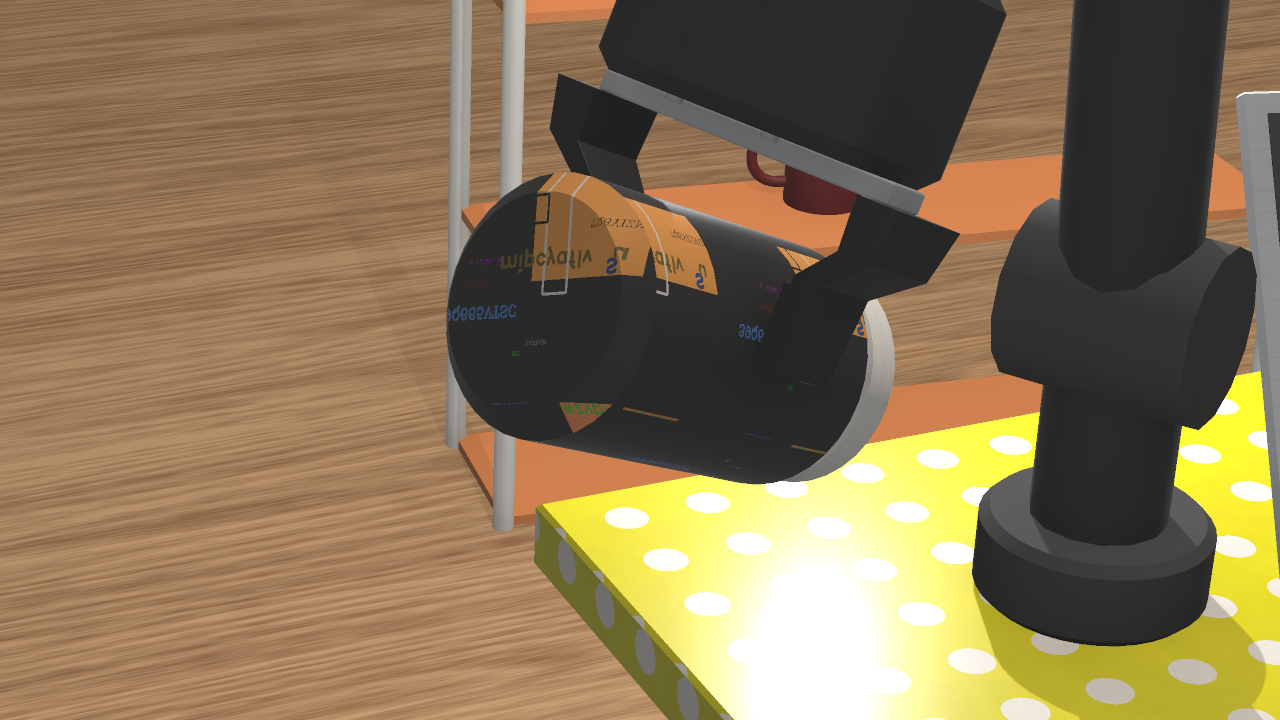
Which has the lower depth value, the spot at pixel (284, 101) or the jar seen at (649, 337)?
the jar seen at (649, 337)
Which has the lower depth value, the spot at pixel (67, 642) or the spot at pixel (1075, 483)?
the spot at pixel (1075, 483)
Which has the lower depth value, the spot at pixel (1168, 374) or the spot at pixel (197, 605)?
the spot at pixel (1168, 374)
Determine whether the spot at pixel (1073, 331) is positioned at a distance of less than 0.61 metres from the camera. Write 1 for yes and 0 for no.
0
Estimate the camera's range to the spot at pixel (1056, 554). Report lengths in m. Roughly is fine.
1.01 metres
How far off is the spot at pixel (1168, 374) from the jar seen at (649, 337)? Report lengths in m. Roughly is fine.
0.37 metres
